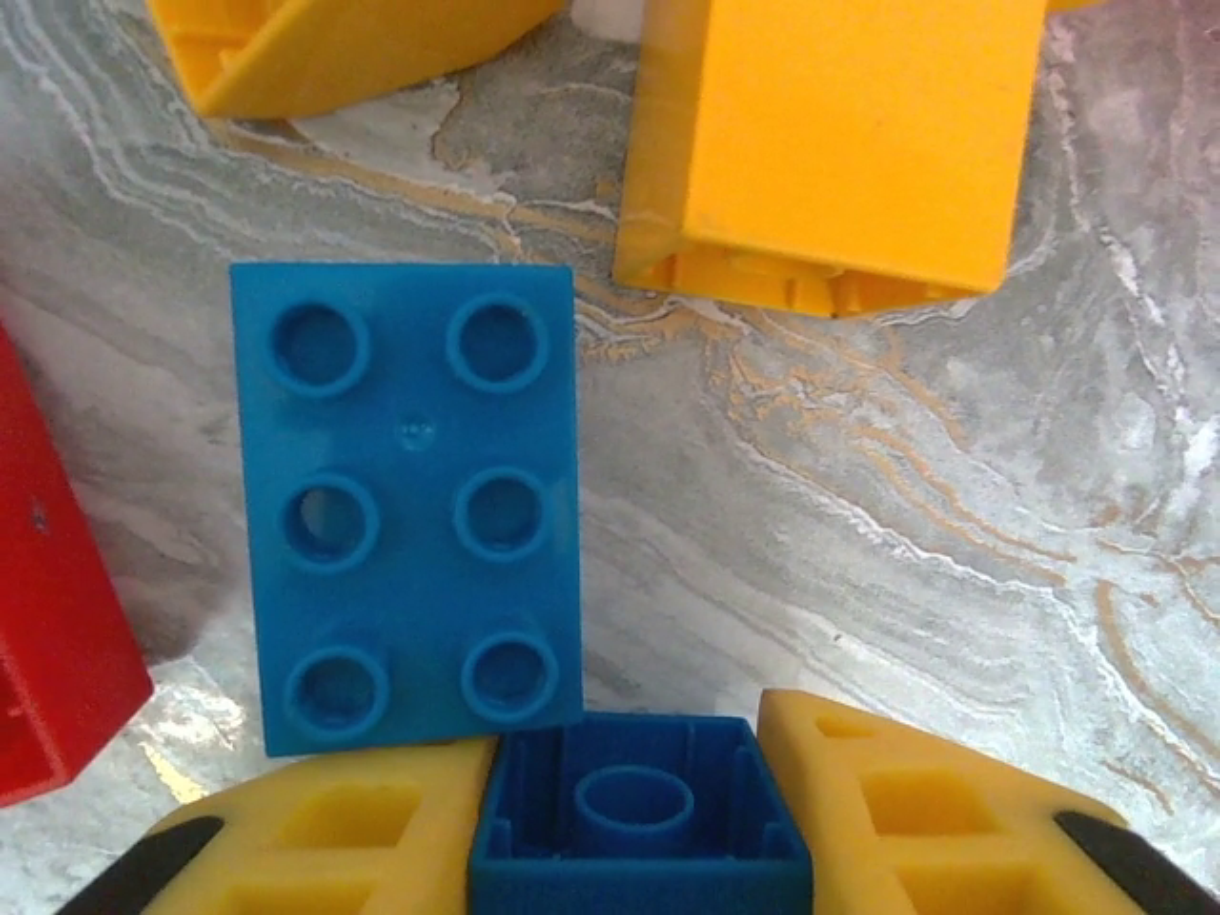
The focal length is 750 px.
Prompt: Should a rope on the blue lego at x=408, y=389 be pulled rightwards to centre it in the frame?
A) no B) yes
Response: B

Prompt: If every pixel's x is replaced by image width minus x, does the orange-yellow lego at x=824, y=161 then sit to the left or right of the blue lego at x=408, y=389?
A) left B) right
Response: A

